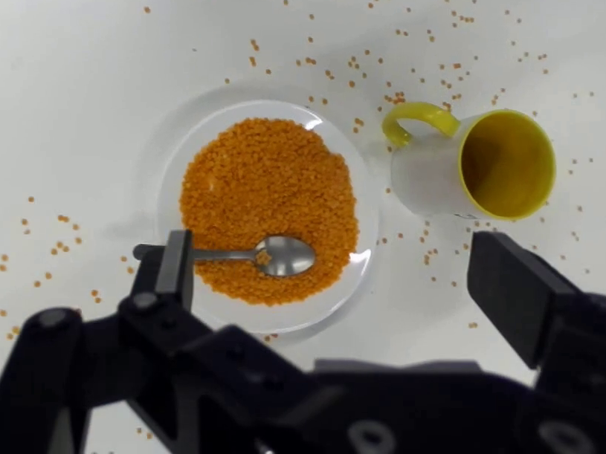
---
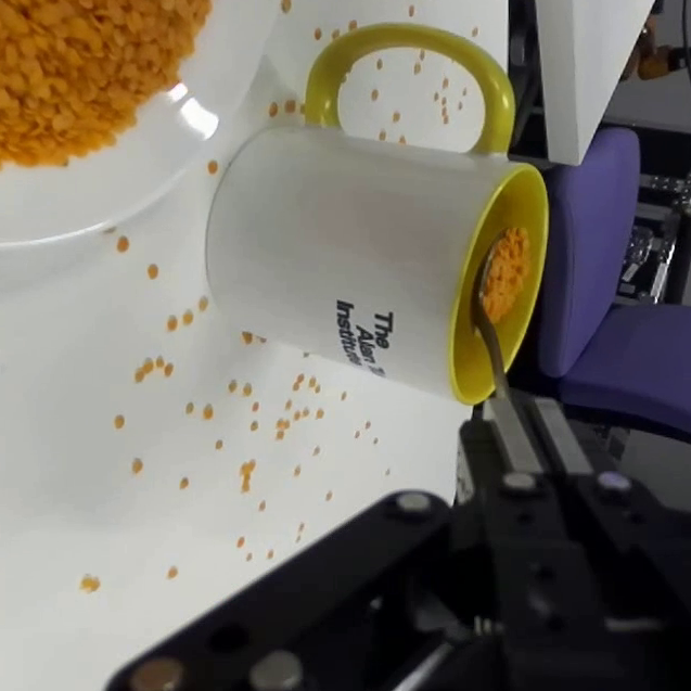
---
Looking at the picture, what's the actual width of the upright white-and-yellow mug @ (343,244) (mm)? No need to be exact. 114 mm.
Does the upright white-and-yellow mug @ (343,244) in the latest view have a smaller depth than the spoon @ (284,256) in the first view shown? Yep.
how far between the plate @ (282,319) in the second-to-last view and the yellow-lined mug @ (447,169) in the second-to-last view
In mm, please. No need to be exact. 173 mm.
